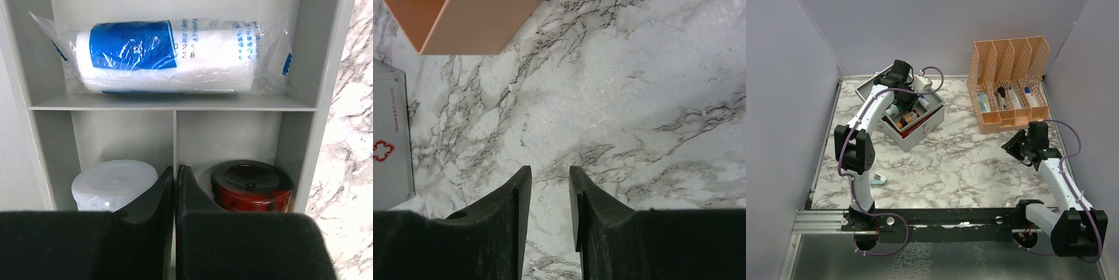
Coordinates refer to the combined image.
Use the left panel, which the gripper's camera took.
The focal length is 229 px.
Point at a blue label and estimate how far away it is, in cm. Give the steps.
Location: (169, 55)
Edge pixels: (89, 48), (173, 44)
Size in pixels = sqrt((173 - 89)**2 + (48 - 44)**2) = 84 px
True size ~ 4.0 cm
Depth = focal length * true size / size in pixels = 229 * 4.0 / 84 = 10.9 cm
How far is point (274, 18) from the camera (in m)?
0.132
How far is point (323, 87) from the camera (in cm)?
10.6
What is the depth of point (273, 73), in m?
0.140
